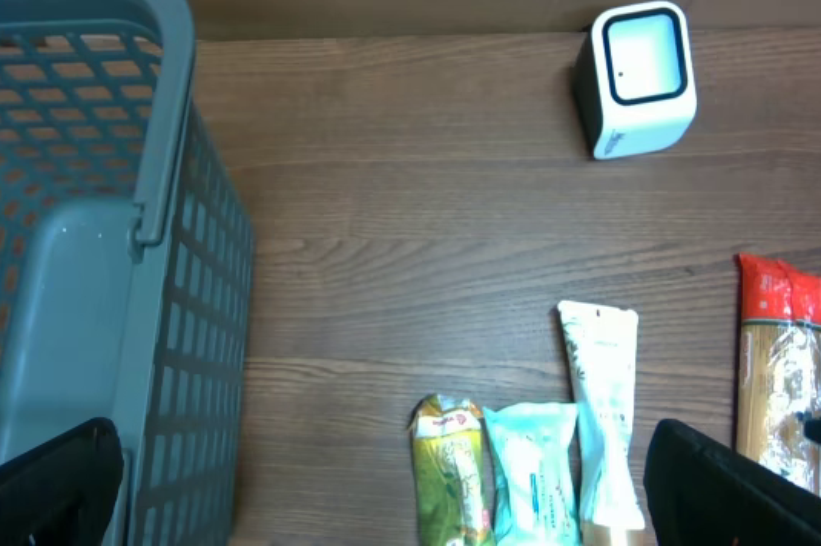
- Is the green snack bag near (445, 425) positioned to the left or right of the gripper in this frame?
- right
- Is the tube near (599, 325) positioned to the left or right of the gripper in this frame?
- right
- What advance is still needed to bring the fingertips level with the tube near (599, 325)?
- around 315 mm
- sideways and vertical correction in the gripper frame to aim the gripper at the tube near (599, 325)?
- right: 204 mm, down: 172 mm
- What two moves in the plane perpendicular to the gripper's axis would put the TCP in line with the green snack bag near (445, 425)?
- right: 59 mm, down: 230 mm
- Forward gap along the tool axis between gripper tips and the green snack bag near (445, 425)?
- around 249 mm
